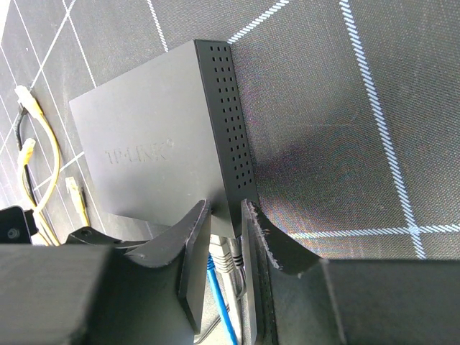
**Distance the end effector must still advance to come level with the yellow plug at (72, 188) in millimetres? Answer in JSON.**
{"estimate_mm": 117}

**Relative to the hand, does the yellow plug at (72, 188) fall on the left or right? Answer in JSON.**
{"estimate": "left"}

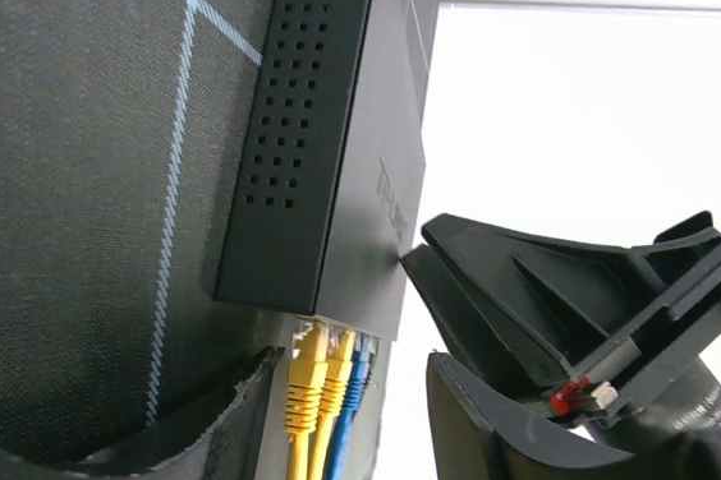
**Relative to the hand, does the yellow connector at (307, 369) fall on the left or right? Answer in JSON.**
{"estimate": "left"}

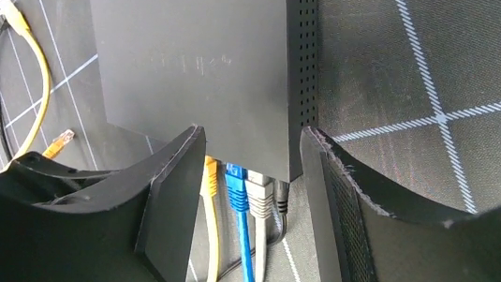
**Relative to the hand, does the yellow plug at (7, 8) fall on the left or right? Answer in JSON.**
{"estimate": "left"}

